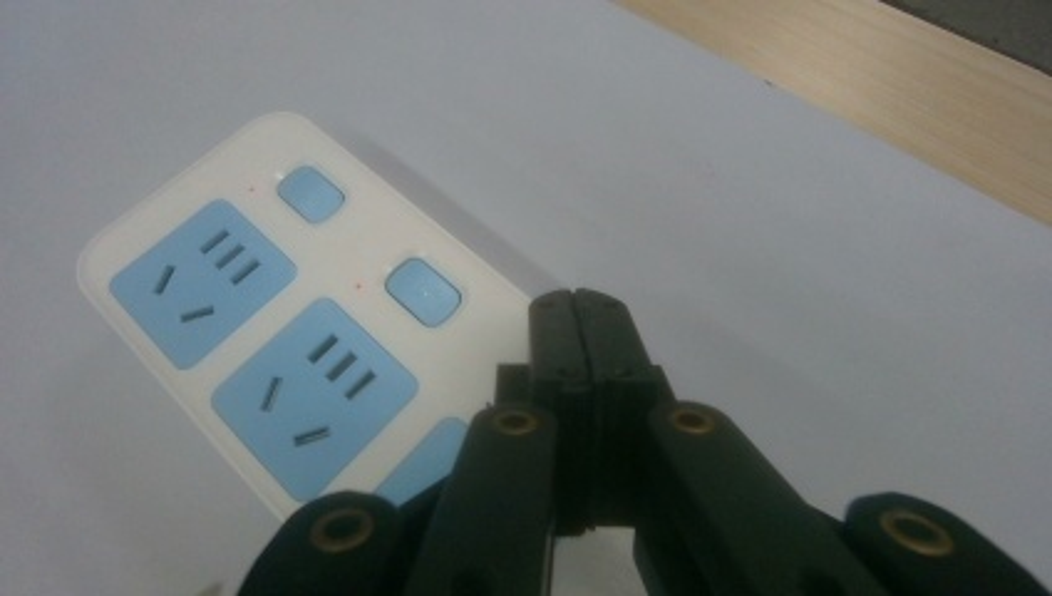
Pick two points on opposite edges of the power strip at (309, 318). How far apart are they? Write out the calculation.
Real size ≈ 7.0 cm
Edge pixels: (196, 424), (424, 213)
Apparent size = √((424 − 196)² + (424 − 213)²) = 311 px
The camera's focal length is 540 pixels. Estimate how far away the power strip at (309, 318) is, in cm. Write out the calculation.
Depth = focal length × real size ÷ apparent size = 540 × 7.0 ÷ 311 = 12.2 cm
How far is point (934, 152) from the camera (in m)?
0.203
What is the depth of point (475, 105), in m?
0.185
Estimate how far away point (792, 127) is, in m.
0.182
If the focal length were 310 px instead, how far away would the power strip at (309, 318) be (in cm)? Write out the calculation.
Depth = focal length × real size ÷ apparent size = 310 × 7.0 ÷ 311 = 7.0 cm
